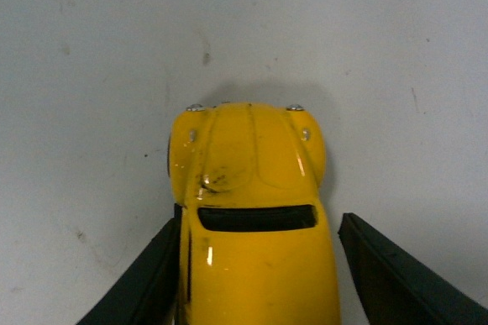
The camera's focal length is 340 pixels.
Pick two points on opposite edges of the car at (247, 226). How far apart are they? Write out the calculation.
Physical span: about 3.9 cm
Endpoints: (180, 230), (328, 222)
Apparent span = sqrt((328 - 180)^2 + (230 - 222)^2) = 148 px
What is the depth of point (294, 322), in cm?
7.7
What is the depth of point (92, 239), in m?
0.106
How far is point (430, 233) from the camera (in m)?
0.125
